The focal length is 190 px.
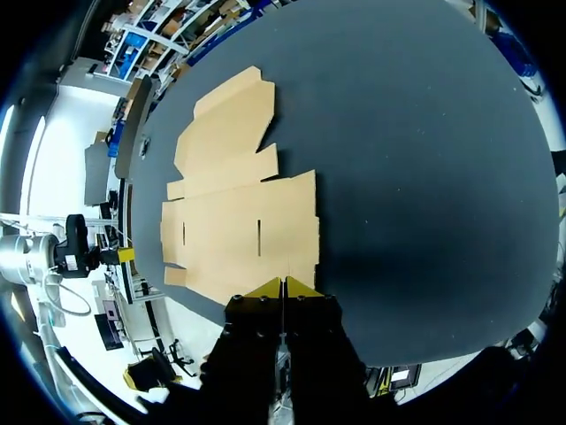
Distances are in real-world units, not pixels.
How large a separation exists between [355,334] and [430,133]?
0.22 m

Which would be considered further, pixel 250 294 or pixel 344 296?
pixel 344 296

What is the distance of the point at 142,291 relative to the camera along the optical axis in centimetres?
202.6

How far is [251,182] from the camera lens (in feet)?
0.79

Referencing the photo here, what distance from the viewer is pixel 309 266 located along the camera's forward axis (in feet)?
0.59

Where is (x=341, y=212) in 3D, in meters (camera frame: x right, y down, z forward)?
(0.056, -0.001, 0.178)

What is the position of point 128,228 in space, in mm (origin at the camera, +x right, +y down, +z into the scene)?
(-1192, 122, 1050)

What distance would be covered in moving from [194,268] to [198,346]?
2.16m

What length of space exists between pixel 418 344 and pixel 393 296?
7.4cm

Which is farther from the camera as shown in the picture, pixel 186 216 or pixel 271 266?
pixel 186 216

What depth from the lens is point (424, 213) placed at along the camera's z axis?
13.6 cm

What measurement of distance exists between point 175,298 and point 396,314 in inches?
17.47

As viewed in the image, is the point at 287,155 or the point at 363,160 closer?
the point at 363,160

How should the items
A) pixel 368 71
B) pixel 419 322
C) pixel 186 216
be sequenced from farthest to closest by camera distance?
pixel 186 216 → pixel 368 71 → pixel 419 322

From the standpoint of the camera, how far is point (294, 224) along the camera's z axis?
202 mm

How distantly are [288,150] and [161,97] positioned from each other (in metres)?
3.07

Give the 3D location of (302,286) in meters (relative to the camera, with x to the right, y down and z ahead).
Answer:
(0.009, 0.040, 0.096)

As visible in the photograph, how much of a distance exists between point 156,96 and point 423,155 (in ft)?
11.52

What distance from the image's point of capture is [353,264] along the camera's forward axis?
169 mm

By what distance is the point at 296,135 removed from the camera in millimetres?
209

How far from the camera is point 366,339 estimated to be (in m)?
0.15

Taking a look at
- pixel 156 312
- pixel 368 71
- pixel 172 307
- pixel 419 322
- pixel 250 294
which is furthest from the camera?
pixel 156 312

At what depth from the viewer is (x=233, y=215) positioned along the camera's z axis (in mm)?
255
